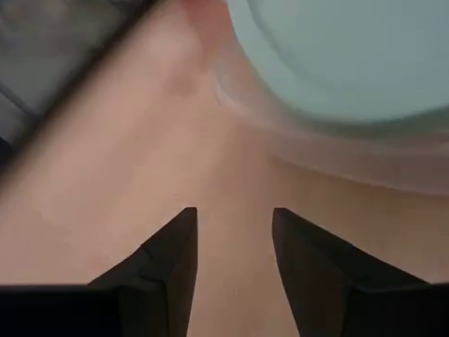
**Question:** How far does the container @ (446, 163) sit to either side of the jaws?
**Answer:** Right by 11.2 cm

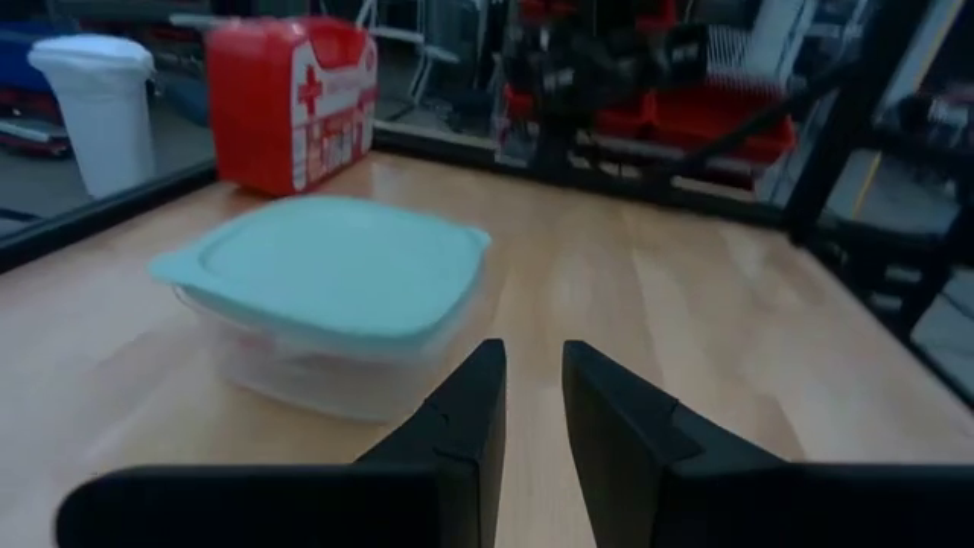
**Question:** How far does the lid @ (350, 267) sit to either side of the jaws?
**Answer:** Left by 9.3 cm

